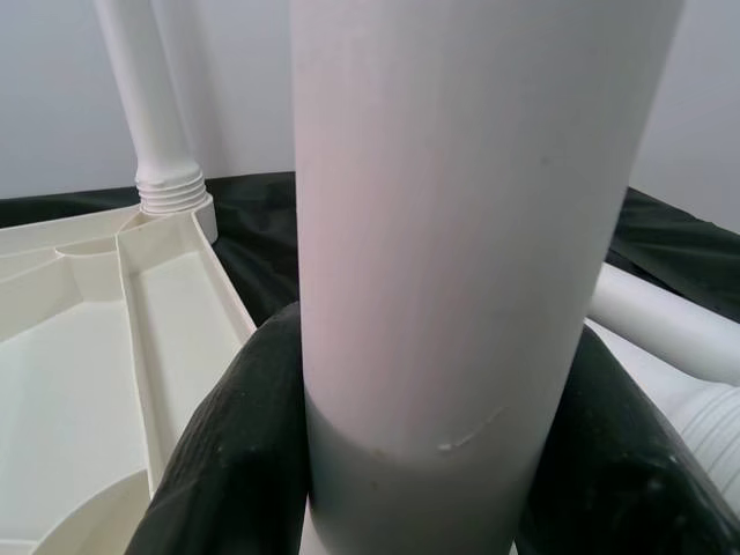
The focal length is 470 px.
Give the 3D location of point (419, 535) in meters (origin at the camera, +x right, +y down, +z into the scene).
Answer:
(0.006, 0.035, 0.062)

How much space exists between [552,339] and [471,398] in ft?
0.039

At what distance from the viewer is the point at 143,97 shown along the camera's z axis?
0.397 meters

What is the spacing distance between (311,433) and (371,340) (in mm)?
20

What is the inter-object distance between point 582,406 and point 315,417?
0.034 m

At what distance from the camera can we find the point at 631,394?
60 millimetres

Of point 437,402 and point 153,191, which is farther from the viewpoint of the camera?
point 153,191

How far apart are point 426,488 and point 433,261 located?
0.096 ft

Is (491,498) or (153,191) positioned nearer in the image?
(491,498)

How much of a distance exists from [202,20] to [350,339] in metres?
0.570

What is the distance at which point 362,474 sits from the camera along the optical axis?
60 millimetres

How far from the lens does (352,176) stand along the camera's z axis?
52mm

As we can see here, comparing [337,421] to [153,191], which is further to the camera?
[153,191]

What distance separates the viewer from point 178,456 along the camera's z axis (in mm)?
57

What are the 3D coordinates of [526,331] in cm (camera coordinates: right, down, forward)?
(1.8, 0.7, 5.3)

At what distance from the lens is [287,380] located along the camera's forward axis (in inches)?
2.48

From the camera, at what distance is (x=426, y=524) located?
2.39 inches

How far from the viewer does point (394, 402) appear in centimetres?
5.4

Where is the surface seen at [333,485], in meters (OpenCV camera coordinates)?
(-0.005, 0.029, 0.064)

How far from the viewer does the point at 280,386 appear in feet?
0.203

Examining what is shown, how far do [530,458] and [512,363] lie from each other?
16 millimetres
